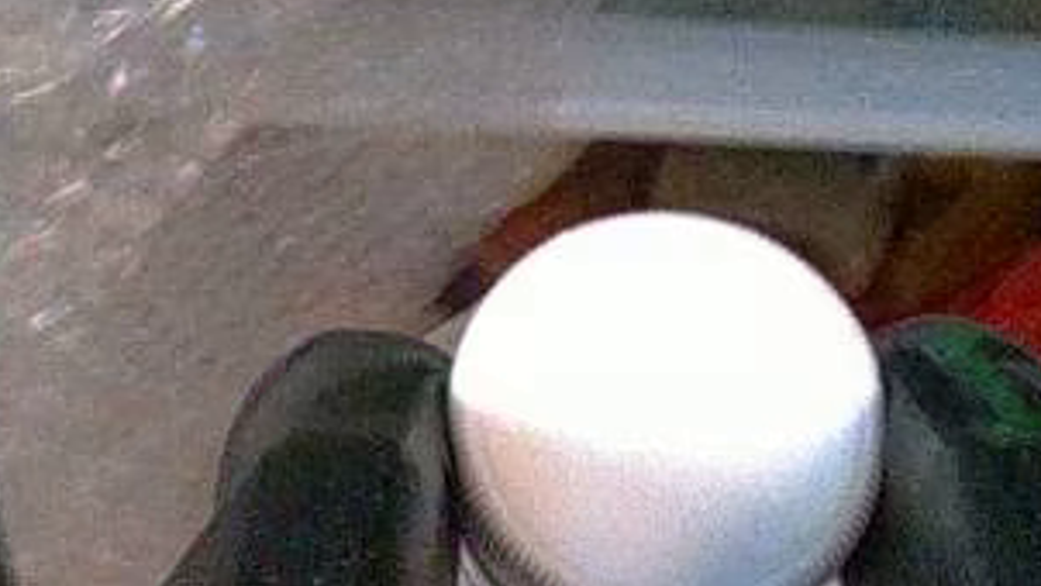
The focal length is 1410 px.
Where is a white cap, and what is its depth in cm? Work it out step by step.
Position in the image: (660, 377)
Edge pixels: (453, 437), (877, 437)
Apparent size = 877 - 453 = 424 px
Real size: about 2.7 cm
Depth = focal length * real size / apparent size = 1410 * 2.7 / 424 = 9.0 cm
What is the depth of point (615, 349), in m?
0.089
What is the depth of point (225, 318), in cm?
23.3
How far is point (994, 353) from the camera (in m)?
0.093
